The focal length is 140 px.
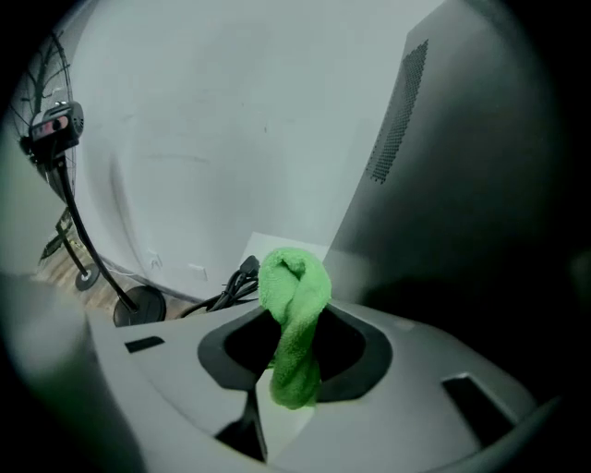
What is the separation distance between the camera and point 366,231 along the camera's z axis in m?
0.157

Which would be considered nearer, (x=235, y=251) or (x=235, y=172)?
(x=235, y=172)

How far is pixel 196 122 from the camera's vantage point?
29.4 centimetres

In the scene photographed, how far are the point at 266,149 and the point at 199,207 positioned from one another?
1.003 feet

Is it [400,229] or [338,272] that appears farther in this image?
[338,272]

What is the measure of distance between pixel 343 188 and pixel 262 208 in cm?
26.1

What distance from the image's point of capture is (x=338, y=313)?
0.079 meters

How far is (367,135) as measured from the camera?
1.105 ft

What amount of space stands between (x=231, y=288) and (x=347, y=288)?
170mm

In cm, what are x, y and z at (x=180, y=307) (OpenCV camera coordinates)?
(-76.7, 48.9, 71.1)

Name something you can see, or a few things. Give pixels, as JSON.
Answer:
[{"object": "bunched cloth", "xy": [294, 283]}]

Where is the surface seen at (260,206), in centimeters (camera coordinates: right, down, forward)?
(-11.4, -8.7, 43.9)

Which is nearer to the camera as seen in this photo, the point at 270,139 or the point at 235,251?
the point at 270,139

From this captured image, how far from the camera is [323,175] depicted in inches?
15.58

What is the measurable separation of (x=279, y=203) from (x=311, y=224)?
0.129 meters

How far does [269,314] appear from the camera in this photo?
8.6 centimetres

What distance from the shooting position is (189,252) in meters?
0.532

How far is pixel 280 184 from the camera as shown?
40.7 centimetres
